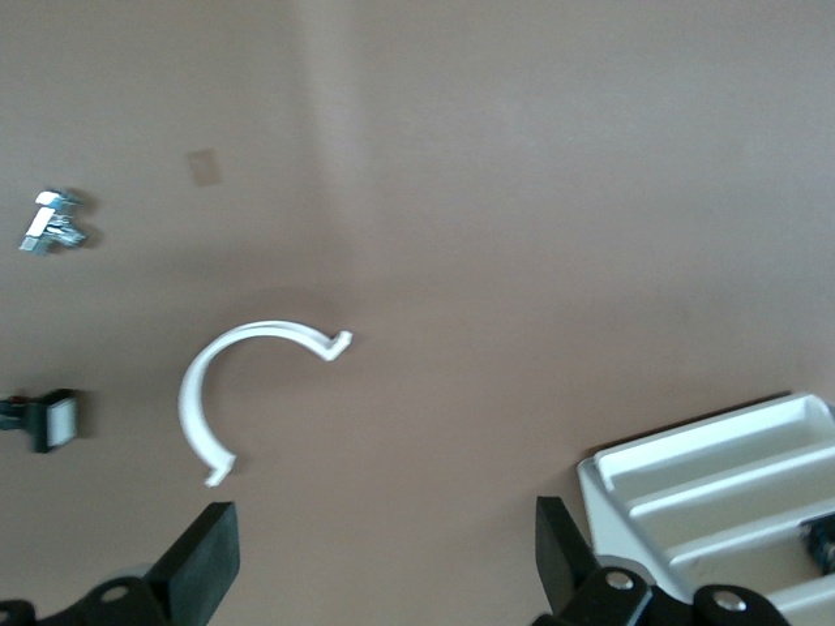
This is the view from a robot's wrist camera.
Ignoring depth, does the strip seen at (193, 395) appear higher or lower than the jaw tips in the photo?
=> The strip seen at (193, 395) is higher in the photo.
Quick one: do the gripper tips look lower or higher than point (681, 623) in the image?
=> In the image, the gripper tips appear higher than point (681, 623).
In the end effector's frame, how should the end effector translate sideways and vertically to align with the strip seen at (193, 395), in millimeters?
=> Move the gripper 205mm to the left and 38mm down.
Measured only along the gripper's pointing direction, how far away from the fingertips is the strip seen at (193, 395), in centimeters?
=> That'd be 30.7cm.
